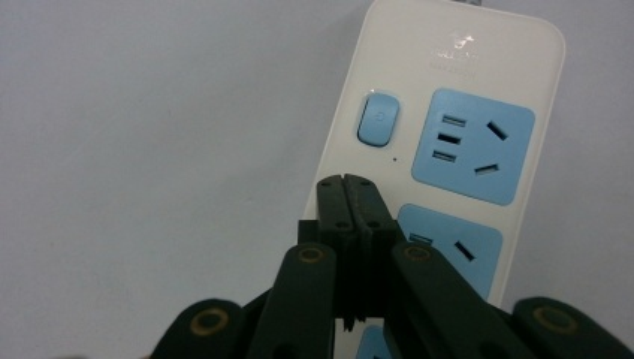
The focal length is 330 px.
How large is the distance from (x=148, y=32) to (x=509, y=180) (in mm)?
179

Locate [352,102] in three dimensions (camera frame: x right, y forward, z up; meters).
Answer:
(0.013, 0.117, 0.028)

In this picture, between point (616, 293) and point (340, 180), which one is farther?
point (616, 293)

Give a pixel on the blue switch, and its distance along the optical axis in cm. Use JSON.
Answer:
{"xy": [379, 117], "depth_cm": 11.4}

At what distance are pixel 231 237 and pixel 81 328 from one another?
0.084m

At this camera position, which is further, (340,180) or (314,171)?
(314,171)

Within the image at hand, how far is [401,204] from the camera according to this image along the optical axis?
0.364ft

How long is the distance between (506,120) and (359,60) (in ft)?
0.179

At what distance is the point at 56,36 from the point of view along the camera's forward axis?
0.567 ft

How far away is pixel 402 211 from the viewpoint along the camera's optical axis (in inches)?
4.36

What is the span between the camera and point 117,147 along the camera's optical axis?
0.160 m

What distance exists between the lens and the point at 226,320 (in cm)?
5.6

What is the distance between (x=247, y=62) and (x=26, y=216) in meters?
0.136

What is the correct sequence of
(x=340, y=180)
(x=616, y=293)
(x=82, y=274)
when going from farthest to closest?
(x=82, y=274)
(x=616, y=293)
(x=340, y=180)

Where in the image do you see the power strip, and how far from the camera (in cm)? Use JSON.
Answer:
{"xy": [479, 90], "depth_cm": 11.2}

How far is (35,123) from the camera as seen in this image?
0.551ft

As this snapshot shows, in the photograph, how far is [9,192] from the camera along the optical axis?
6.50 inches

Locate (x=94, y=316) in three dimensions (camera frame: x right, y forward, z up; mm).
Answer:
(-105, 152, -64)

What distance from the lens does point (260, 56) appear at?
15.7 cm
